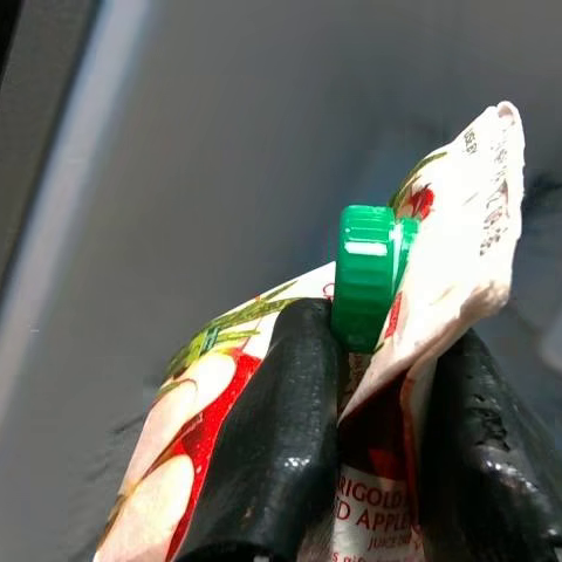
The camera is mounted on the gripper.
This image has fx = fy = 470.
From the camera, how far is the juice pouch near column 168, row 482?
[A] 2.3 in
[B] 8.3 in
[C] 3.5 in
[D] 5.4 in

[C] 3.5 in

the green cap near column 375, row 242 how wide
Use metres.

0.011 m

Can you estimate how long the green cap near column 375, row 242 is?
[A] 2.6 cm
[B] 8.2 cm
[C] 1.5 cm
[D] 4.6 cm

[A] 2.6 cm

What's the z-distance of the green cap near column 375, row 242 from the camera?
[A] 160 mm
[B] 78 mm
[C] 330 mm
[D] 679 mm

[B] 78 mm

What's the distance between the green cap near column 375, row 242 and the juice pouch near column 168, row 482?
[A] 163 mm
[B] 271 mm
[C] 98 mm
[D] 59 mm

[D] 59 mm

